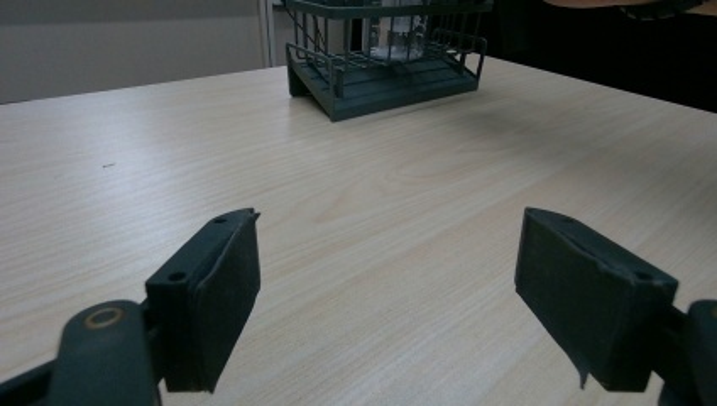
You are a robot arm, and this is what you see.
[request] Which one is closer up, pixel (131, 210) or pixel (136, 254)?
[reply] pixel (136, 254)
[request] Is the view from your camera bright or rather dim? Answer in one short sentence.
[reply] The view is rather dim, with muted colours.
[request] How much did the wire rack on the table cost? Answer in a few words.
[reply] Can't tell from the photo.
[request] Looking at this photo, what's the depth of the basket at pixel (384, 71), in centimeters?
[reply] 44.4 cm
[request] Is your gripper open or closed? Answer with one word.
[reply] Open
